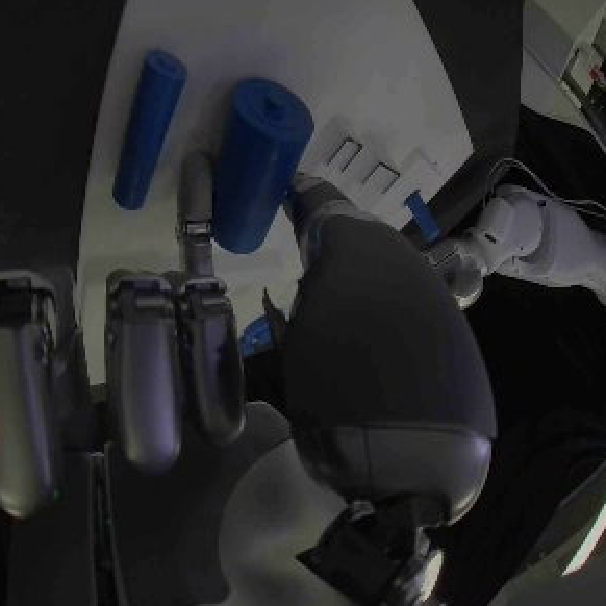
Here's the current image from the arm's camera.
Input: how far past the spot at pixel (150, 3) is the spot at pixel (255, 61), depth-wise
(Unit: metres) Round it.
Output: 0.03 metres
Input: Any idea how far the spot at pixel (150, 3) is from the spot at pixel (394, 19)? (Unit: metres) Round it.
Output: 0.10 metres
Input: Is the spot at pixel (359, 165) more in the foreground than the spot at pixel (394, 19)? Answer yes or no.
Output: No
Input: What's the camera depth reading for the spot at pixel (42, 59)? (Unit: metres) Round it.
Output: 0.04 metres
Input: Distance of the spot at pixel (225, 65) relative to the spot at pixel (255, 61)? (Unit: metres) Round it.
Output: 0.01 metres
